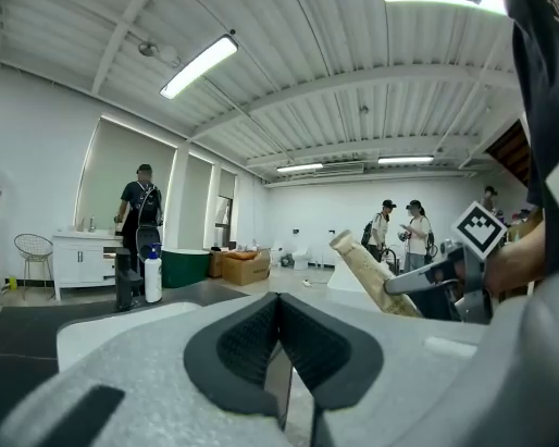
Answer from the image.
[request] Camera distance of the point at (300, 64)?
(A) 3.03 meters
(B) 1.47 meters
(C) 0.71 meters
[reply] B
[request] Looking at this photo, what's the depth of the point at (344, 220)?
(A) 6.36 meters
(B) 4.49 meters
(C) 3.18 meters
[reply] B
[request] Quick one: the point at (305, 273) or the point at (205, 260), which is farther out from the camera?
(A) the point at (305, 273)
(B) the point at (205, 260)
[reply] A
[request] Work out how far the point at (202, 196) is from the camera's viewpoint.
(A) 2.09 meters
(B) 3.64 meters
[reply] B
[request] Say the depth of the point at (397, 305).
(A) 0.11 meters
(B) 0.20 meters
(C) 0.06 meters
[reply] B
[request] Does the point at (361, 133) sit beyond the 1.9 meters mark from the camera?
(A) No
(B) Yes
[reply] B
